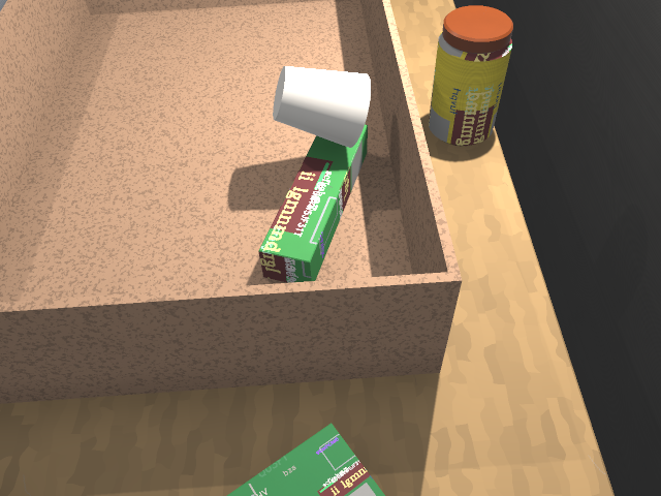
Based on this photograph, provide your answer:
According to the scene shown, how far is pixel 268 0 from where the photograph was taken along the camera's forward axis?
2.687ft

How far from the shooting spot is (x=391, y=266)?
1.680ft

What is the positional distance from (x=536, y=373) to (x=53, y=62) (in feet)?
2.090

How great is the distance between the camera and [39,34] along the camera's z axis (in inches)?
26.04

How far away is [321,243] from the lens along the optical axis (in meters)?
0.496

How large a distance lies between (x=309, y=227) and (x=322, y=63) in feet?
1.024

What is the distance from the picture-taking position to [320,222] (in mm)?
498

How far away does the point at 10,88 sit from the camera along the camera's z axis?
590mm

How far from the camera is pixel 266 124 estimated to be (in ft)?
2.122

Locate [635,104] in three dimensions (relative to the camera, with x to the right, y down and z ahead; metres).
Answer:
(0.350, -0.164, 0.660)

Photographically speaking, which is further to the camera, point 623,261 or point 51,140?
point 623,261

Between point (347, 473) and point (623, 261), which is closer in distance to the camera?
point (347, 473)

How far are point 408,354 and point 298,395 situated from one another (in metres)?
0.090

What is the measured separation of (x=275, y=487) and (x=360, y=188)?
0.319 meters

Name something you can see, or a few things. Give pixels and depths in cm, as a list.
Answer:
- cup (323,102): 50.5 cm
- jar (469,73): 54.3 cm
- box (312,211): 50.7 cm

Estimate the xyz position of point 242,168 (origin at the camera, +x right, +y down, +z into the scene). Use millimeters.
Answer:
(-92, -83, 601)

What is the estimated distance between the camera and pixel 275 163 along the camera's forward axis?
604 millimetres

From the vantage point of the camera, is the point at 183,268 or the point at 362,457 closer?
the point at 362,457
